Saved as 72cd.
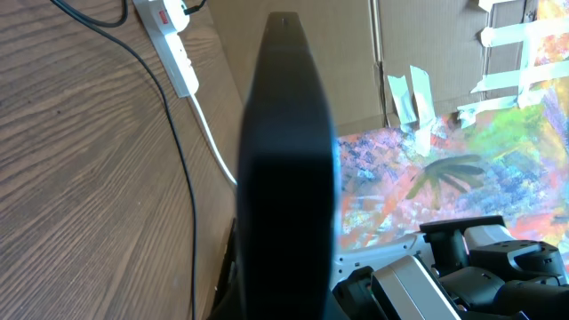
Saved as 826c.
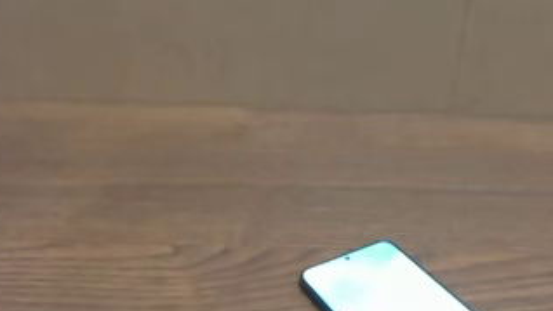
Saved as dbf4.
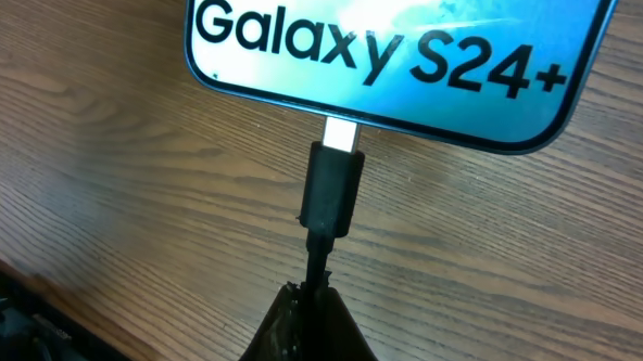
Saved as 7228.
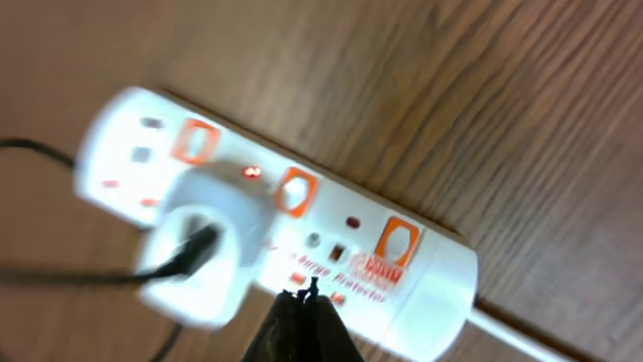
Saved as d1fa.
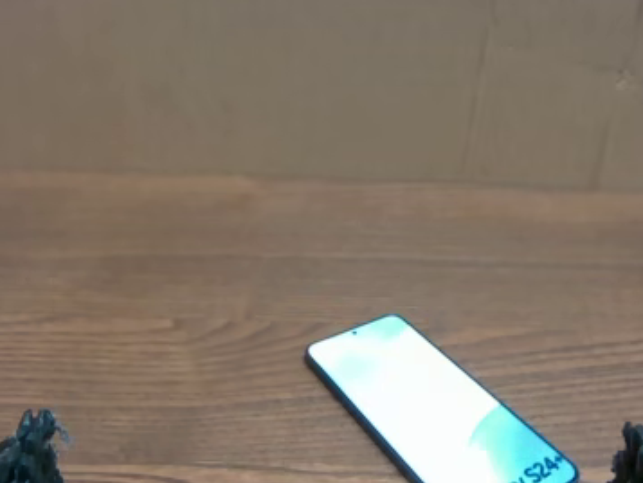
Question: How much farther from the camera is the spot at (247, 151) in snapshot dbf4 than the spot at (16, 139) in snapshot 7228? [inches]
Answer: 2.7 in.

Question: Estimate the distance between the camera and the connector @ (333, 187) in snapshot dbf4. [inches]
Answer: 3.2 in.

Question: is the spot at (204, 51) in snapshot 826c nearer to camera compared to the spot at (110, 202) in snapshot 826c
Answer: No.

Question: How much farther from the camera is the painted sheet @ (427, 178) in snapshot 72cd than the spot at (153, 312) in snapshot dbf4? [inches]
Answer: 31.1 in.

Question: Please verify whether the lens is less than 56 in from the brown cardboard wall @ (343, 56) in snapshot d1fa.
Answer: Yes.

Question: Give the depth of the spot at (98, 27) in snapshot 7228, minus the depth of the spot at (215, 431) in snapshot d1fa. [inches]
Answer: -5.0 in.

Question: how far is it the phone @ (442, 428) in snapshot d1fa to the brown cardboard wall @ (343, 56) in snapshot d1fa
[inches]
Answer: 15.1 in.

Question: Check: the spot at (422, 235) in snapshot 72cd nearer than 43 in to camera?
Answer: Yes.

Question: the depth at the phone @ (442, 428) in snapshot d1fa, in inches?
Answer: 12.2 in.

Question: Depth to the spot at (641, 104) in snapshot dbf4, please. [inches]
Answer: 8.0 in.

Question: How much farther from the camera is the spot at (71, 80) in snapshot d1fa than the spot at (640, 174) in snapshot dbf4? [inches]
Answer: 15.0 in.

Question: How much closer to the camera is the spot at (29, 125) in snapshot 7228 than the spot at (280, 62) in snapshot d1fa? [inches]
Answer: 14.5 in.

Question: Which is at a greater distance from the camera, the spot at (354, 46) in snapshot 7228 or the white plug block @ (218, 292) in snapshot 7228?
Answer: The spot at (354, 46) in snapshot 7228.

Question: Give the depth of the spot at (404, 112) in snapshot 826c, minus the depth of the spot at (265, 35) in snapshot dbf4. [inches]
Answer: 21.8 in.

